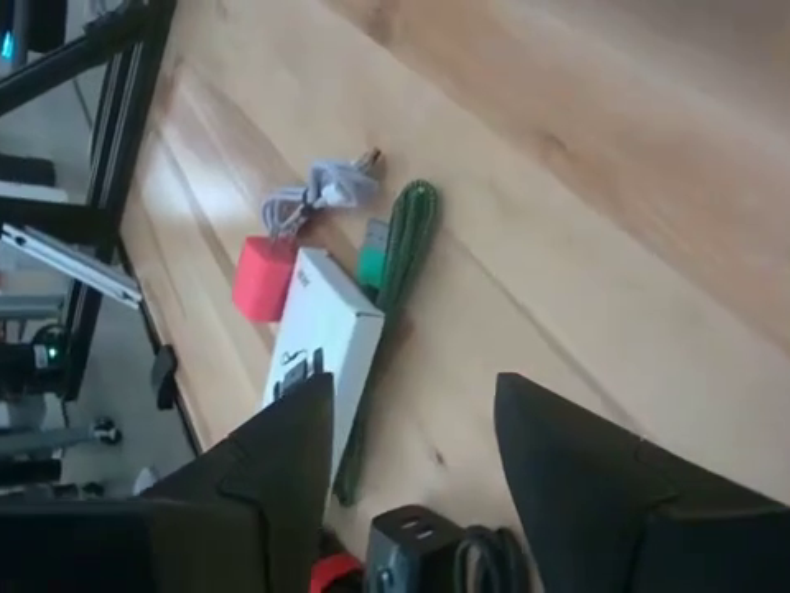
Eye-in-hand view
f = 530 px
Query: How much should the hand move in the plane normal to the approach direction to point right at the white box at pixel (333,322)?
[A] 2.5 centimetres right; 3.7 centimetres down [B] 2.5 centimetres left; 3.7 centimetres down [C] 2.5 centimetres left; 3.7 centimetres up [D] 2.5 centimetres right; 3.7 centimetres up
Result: B
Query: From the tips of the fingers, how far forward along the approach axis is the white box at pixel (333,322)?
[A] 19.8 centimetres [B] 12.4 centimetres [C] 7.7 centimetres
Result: B
